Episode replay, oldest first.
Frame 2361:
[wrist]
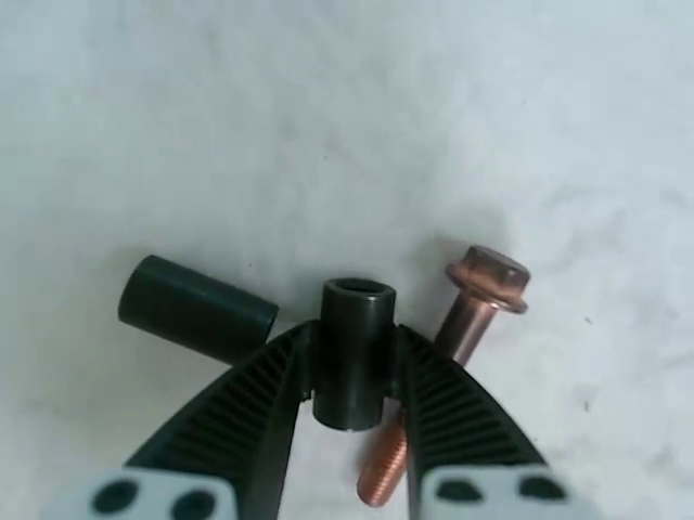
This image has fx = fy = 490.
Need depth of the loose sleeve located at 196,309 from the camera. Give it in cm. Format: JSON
{"result_cm": 13.3}
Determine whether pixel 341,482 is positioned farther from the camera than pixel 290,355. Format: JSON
{"result": true}
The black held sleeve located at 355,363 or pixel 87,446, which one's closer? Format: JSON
{"result": "black held sleeve located at 355,363"}
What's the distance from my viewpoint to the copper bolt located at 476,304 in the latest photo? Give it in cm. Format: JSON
{"result_cm": 12.8}
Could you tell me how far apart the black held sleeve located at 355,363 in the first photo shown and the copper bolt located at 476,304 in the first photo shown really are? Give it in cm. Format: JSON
{"result_cm": 3.5}
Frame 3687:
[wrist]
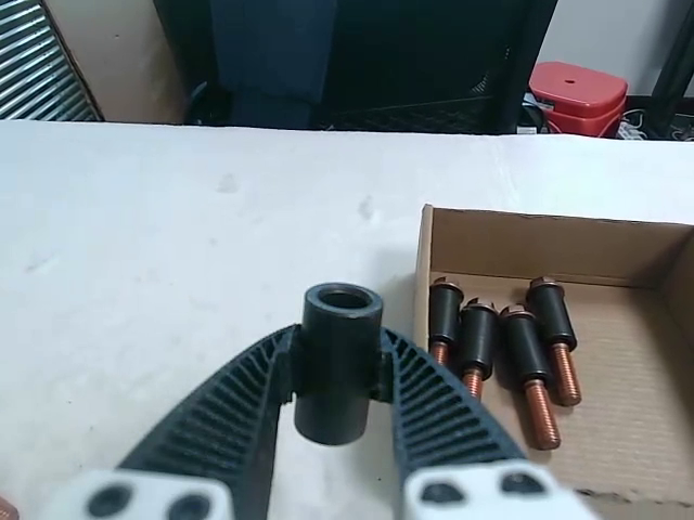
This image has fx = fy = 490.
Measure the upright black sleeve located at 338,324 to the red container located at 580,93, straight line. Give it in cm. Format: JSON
{"result_cm": 133.5}
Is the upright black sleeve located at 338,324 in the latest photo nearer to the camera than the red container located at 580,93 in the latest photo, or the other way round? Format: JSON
{"result": "upright black sleeve"}
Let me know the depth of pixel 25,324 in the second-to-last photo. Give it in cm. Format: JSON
{"result_cm": 14.8}
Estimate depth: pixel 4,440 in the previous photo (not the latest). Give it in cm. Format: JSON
{"result_cm": 16.0}
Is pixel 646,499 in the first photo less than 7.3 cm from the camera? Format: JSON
{"result": false}
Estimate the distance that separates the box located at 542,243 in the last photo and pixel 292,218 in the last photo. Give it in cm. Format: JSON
{"result_cm": 16.8}
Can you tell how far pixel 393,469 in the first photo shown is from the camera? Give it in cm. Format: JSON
{"result_cm": 14.6}
